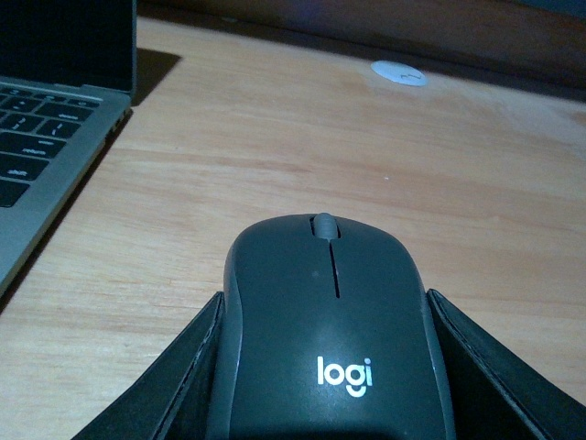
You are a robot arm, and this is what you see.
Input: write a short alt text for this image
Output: A dark computer mouse held by a gripper above a wooden surface, with part of a laptop at left.
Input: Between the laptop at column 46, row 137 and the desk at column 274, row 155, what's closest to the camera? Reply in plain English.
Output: Checking the laptop at column 46, row 137 against the desk at column 274, row 155, the one with less depth is the laptop.
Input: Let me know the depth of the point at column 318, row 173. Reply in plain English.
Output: The estimated depth of the point at column 318, row 173 from the camera is 23.2 centimetres.
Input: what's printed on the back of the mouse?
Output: "logi" in white letters
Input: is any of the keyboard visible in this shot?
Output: Yes, part of it at left
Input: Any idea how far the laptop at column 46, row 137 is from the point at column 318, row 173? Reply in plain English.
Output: Between the laptop at column 46, row 137 and the point at column 318, row 173, the distance is 15.1 centimetres.
